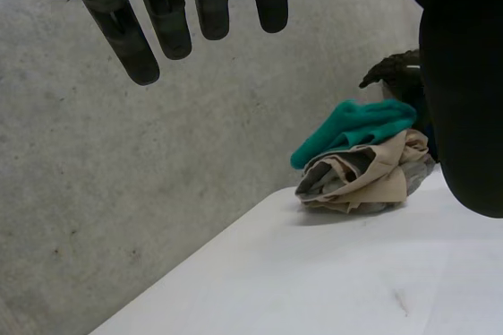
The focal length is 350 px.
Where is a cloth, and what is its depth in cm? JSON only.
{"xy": [365, 178], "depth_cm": 58.5}
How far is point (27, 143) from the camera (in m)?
0.58
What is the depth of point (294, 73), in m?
1.18
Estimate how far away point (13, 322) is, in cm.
53.0
